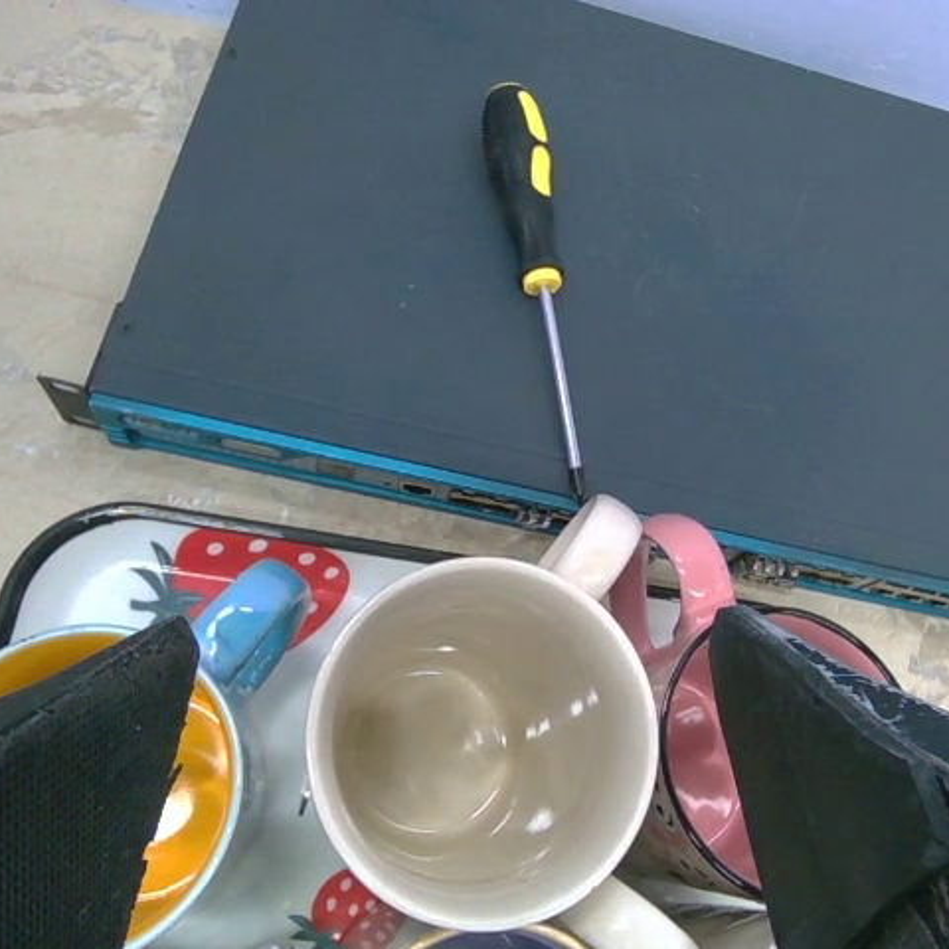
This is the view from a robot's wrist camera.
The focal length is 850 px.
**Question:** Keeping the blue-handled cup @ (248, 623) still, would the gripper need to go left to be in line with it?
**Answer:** Yes

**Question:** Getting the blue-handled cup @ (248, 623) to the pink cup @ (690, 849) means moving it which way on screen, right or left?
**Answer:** Right

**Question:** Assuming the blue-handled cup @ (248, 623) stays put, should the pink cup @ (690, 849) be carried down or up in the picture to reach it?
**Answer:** Up

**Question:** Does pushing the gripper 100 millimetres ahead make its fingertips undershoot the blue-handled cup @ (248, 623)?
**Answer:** No

